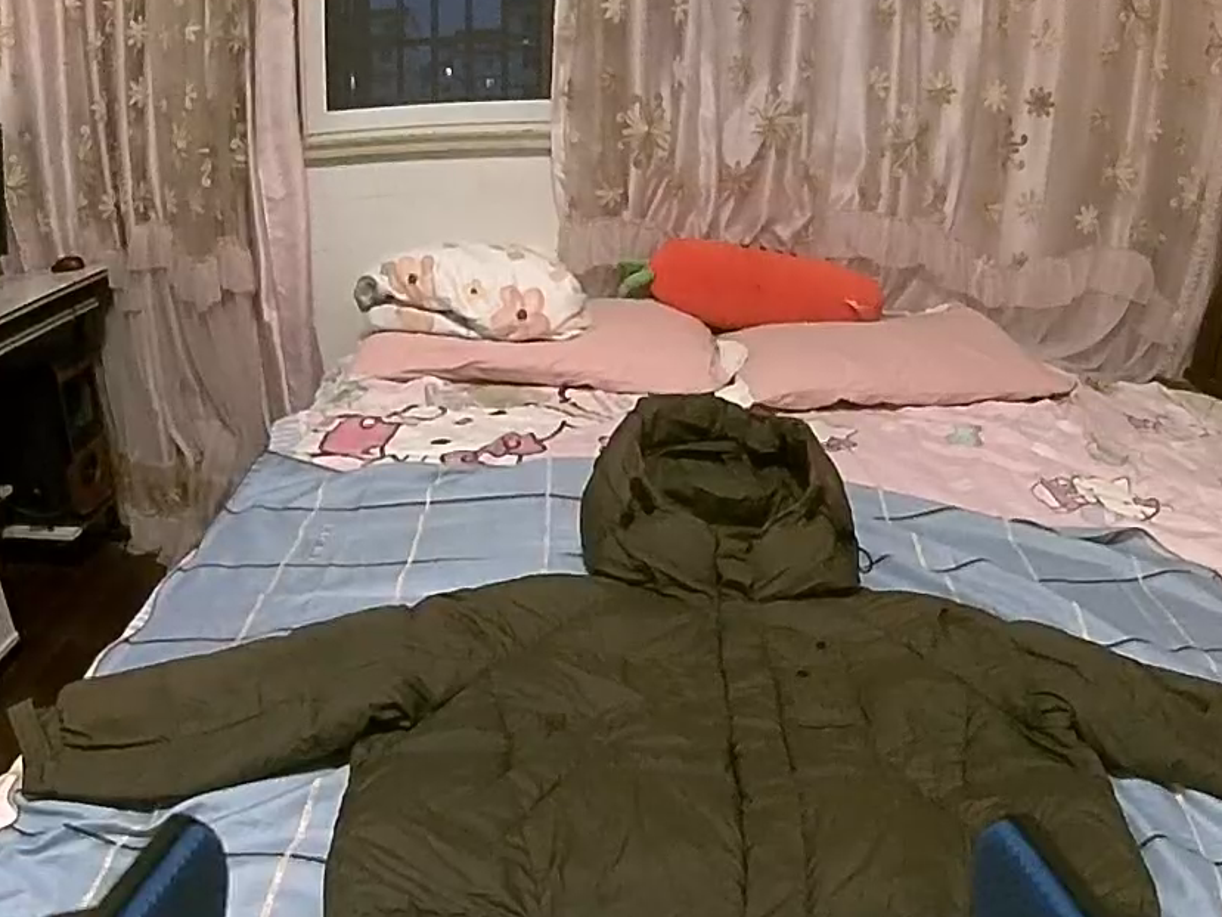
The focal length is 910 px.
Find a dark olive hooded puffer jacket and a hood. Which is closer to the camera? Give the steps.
Dark olive hooded puffer jacket: pixel (688, 793), depth ≈ 68.1 cm
Hood: pixel (706, 493), depth ≈ 104.9 cm
Compare the depths: 68.1 < 104.9
Answer: dark olive hooded puffer jacket
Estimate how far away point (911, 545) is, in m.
1.09
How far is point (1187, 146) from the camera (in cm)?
164.1
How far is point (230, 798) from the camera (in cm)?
67.6
